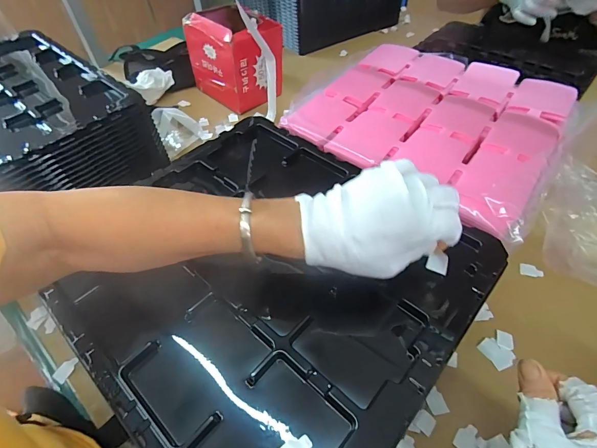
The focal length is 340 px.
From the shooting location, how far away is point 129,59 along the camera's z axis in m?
0.83

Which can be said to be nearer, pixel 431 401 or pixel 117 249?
pixel 117 249

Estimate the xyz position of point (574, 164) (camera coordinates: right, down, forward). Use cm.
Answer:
(41.8, -9.0, 52.0)

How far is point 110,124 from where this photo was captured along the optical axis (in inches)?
17.41

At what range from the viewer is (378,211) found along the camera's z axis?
26.1cm

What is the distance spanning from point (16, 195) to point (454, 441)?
426 millimetres

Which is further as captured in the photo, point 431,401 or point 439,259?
point 431,401

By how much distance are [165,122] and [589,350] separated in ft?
2.33

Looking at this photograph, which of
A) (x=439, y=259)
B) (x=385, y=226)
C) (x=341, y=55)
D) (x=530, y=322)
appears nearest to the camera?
(x=385, y=226)

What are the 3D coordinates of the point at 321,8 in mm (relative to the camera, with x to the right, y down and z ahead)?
(62, -592, 944)

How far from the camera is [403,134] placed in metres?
0.45

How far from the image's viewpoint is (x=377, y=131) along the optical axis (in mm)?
445

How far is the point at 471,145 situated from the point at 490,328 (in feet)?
0.71

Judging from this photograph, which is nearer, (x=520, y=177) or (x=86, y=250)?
(x=86, y=250)

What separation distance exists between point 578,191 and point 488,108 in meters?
0.19

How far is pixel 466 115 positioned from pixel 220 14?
0.52 metres

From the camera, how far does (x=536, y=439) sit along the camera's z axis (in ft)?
0.73

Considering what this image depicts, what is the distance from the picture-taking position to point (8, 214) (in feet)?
0.79

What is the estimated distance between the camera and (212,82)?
68.8 cm

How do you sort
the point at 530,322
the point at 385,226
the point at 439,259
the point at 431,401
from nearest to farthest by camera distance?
the point at 385,226, the point at 439,259, the point at 431,401, the point at 530,322

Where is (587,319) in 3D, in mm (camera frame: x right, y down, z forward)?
(330, 109, 393)

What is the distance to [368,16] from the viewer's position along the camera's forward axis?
958mm
